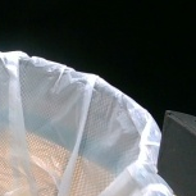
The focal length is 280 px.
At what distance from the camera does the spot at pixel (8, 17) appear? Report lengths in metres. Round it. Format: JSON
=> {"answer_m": 1.46}
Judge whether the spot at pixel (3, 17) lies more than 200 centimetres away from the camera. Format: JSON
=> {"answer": false}
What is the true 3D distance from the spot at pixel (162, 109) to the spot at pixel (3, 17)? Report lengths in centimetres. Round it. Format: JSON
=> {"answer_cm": 95}
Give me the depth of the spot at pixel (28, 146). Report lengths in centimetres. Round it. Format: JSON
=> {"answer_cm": 32}
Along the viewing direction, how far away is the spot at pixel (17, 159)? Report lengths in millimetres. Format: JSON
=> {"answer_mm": 327}
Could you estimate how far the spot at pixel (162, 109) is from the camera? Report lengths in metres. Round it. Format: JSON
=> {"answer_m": 1.29}
